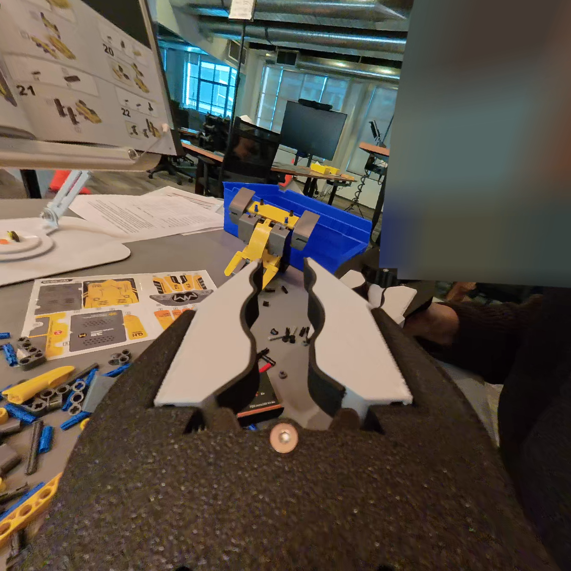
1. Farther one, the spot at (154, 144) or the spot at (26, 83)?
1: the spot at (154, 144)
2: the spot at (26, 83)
1
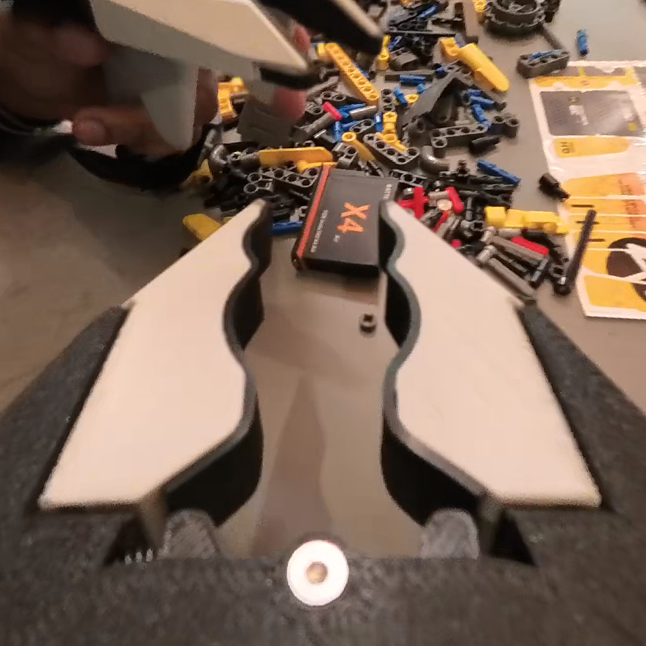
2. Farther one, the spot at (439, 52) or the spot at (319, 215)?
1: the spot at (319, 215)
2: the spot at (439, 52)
2
